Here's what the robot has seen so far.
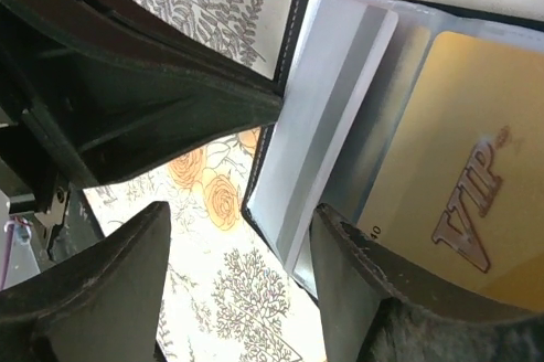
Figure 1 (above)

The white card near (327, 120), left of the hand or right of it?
Right.
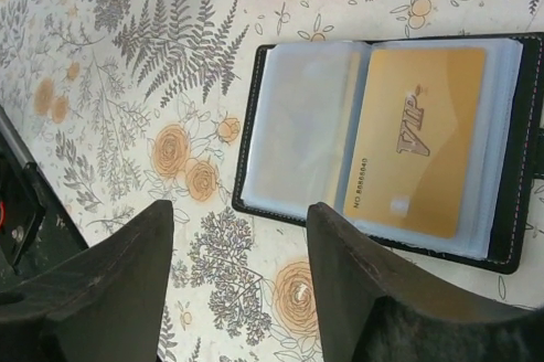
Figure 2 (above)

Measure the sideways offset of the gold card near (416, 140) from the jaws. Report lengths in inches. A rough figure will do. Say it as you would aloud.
Three inches right.
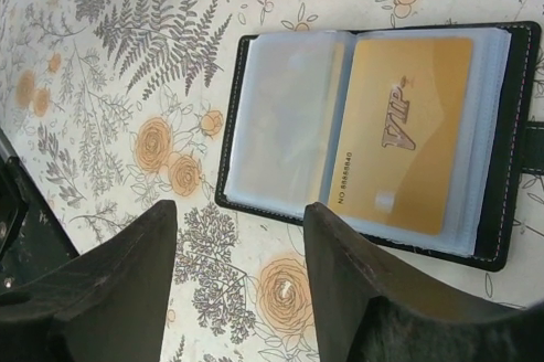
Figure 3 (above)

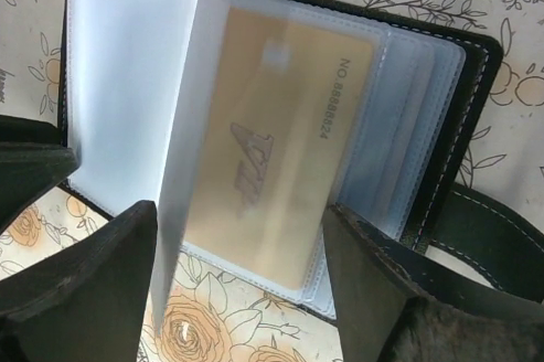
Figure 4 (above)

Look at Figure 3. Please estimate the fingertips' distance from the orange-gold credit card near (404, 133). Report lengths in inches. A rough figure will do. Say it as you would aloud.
Four inches.
